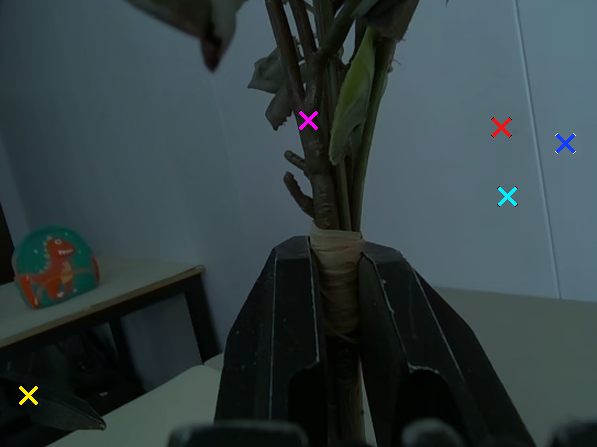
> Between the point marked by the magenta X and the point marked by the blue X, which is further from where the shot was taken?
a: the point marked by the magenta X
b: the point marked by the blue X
b
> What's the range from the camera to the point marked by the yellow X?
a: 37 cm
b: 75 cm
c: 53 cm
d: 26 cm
d
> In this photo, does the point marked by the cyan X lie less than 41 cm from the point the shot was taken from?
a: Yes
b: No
b
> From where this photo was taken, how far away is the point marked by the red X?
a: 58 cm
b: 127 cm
a
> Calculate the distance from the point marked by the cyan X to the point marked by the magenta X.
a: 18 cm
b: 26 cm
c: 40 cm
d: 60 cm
d
